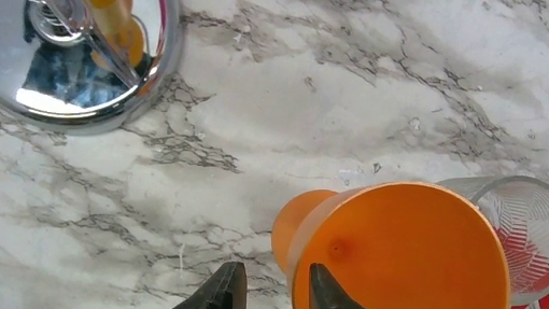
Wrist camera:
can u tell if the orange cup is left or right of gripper right
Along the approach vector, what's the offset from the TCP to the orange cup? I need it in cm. 1.8
